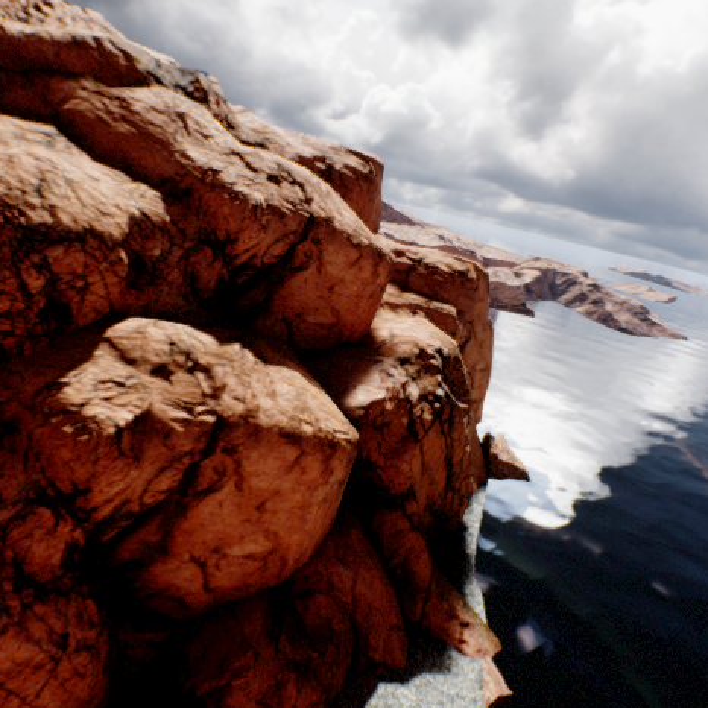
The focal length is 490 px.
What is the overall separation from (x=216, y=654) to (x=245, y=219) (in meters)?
23.0

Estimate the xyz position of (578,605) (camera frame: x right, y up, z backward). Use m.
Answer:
(16.92, -18.93, -37.52)

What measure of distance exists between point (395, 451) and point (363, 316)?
10651mm

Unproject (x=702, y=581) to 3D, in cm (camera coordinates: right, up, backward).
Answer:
(3034, -1970, -4319)

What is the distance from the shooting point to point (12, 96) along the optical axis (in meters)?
26.6

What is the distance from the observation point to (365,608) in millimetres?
28006

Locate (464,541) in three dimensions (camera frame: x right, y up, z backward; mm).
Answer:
(9139, -15527, -41058)

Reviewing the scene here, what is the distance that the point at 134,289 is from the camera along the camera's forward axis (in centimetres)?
2521

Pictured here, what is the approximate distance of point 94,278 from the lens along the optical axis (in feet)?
71.8

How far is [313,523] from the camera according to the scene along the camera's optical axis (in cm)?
2640

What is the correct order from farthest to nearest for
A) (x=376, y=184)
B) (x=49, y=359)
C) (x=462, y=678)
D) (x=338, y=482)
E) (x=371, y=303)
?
1. (x=376, y=184)
2. (x=371, y=303)
3. (x=462, y=678)
4. (x=338, y=482)
5. (x=49, y=359)

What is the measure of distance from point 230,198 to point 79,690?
24.6 metres

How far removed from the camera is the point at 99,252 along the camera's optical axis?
2202cm

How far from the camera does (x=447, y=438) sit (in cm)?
3637

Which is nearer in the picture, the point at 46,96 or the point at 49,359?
the point at 49,359

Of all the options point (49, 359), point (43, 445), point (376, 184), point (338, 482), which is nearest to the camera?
point (43, 445)

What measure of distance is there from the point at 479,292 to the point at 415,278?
31.2 ft

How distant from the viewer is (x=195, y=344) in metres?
24.0

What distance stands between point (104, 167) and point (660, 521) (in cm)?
5794

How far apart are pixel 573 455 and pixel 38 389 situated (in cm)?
5757

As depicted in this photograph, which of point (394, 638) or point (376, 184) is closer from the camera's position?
point (394, 638)

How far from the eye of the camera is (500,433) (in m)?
60.8
